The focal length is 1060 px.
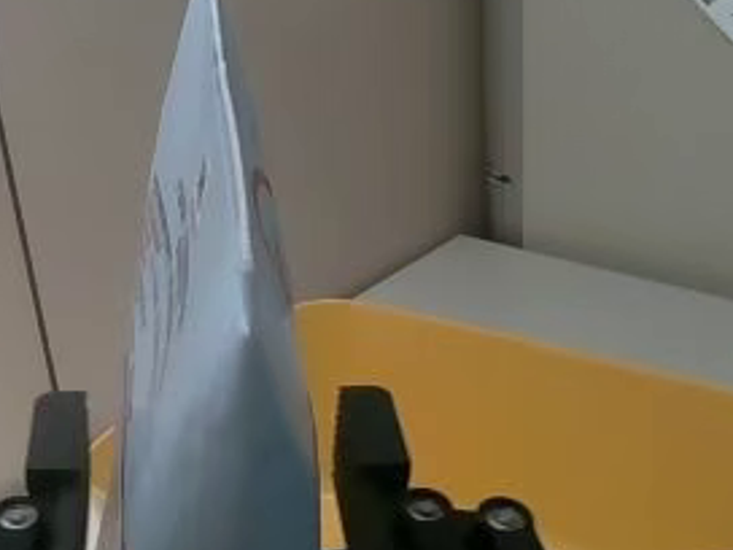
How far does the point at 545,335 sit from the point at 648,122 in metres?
0.189

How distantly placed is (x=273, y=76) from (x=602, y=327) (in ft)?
1.039

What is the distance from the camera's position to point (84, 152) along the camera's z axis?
0.631 metres

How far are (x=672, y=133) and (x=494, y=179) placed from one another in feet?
0.571

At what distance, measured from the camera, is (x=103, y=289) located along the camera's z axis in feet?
2.208

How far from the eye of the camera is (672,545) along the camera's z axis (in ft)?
1.757

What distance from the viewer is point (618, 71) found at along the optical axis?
879 mm

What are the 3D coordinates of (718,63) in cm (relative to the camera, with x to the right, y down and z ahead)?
(25.0, -15.3, 82.9)

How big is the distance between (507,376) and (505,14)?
0.459 m

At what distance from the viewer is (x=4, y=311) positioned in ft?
1.991

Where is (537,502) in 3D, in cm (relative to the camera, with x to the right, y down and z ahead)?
(8.6, 11.8, 56.8)

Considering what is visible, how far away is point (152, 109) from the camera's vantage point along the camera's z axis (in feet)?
2.185

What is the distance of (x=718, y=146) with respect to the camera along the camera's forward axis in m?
0.852

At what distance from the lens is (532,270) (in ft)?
3.114

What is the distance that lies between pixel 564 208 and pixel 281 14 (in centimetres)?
32.8

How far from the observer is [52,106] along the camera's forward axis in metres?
0.601

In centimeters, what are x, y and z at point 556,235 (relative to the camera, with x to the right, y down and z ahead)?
(16.0, -3.3, 96.7)
